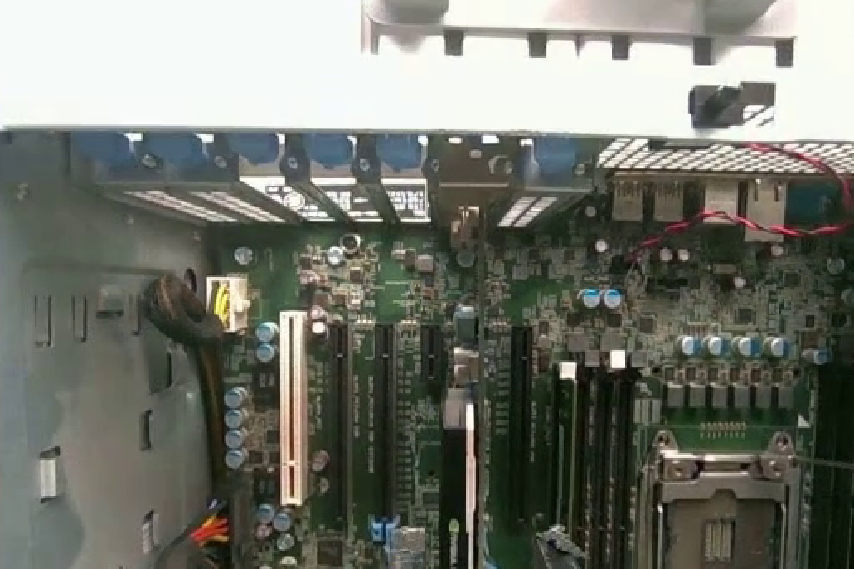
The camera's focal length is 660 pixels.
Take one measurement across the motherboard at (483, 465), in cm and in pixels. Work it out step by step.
Real span: about 26.4 cm
Endpoints: (250, 487), (814, 434)
Apparent span = sqrt((814 - 250)^2 + (487 - 434)^2) = 566 px
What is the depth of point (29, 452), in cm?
17.1
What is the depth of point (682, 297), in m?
0.298
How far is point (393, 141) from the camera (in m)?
0.173
